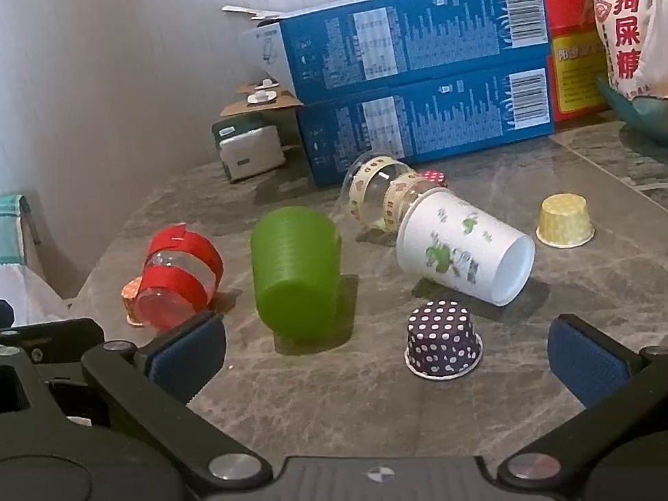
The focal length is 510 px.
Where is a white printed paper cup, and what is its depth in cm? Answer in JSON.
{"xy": [448, 241], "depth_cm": 32.7}
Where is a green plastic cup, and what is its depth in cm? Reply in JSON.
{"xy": [297, 241], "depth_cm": 35.4}
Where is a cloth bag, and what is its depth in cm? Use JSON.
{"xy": [641, 20], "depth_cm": 45.6}
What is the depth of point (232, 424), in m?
0.28
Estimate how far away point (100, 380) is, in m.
0.07
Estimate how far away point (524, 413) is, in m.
0.25
